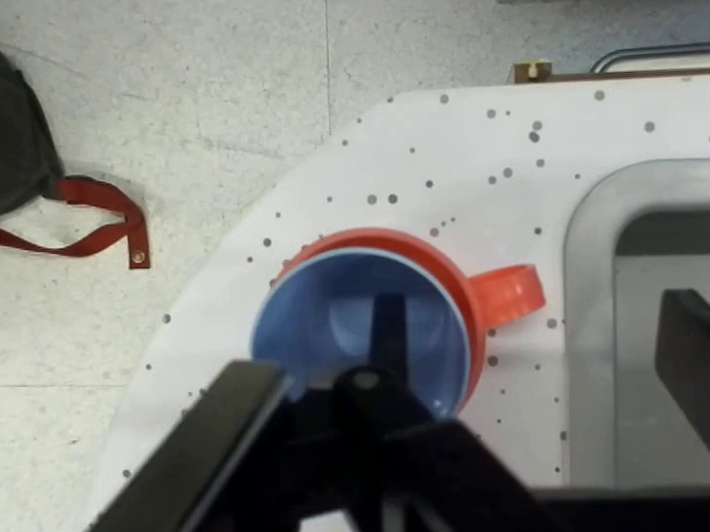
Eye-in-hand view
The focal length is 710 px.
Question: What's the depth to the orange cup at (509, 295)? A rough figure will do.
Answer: roughly 0.19 meters

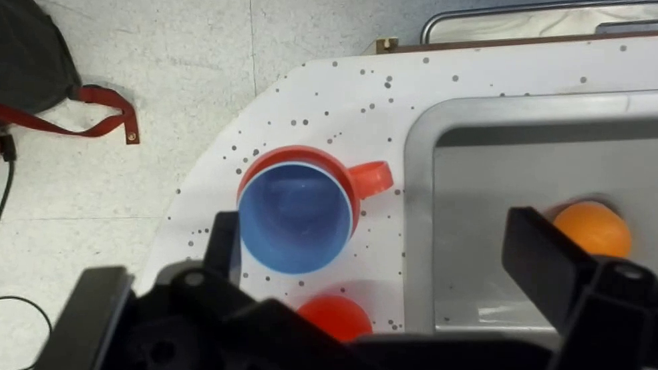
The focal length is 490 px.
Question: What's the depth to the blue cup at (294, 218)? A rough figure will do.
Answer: roughly 0.22 meters

